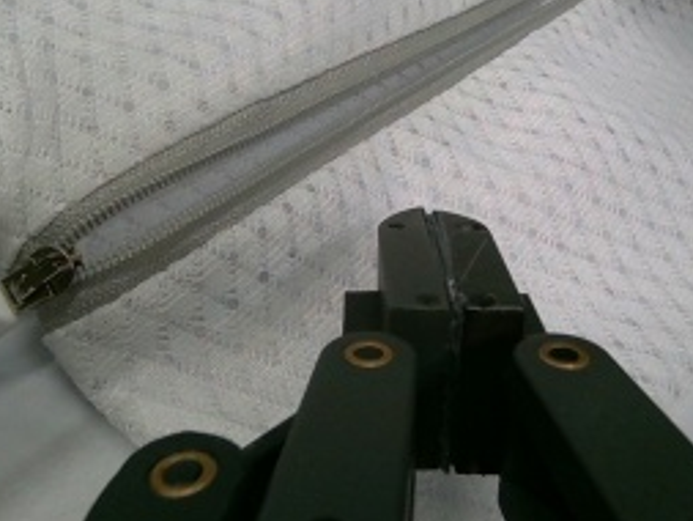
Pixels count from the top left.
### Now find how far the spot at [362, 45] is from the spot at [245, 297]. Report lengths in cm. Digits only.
7.1

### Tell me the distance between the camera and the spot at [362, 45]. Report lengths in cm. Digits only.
14.2

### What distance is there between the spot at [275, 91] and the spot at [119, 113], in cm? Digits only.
3.3

